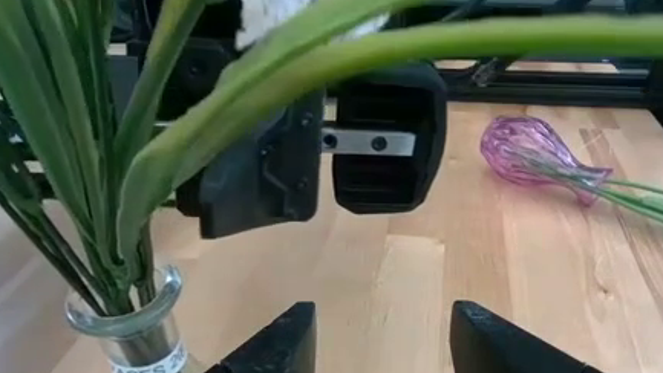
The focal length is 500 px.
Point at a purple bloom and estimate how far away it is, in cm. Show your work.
Position in the image: (527, 155)
Opposite edges: (488, 129), (594, 191)
Size in the image = sqrt((594 - 488)**2 + (191 - 129)**2) = 123 px
True size ~ 10.7 cm
Depth = focal length * true size / size in the image = 500 * 10.7 / 123 = 43.5 cm
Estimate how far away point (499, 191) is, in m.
0.459
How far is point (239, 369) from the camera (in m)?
0.073
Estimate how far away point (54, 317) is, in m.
0.353
